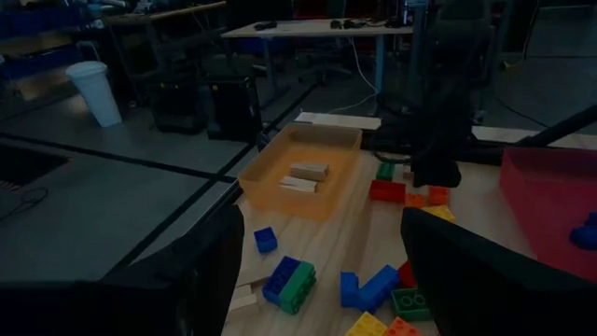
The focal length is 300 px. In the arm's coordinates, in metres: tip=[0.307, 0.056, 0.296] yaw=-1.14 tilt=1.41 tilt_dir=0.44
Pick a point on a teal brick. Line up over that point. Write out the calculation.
Teal brick: at (299, 285)
Spot straight below the gripper: below the picture
Offset right in the picture ≈ -0.029 m
Offset up in the picture ≈ 0.187 m
Picture right, in the arm's axes = (cos(yaw), sin(yaw)) = (cos(-1.14), sin(-1.14)) = (0.418, -0.909)
Picture up, in the arm's axes = (-sin(yaw), cos(yaw)) = (0.909, 0.418)
Move = offset right × picture right + offset up × picture up = -0.029 × (0.418, -0.909) + 0.187 × (0.909, 0.418) = (0.158, 0.105) m
Target = tip + move = (0.307, 0.056) + (0.158, 0.105) = (0.465, 0.161) m
Length of the move = √(0.158² + 0.105²) = 0.190 m
Already lined up (within 0.02 m)? 0.190 ≥ 0.02, so no
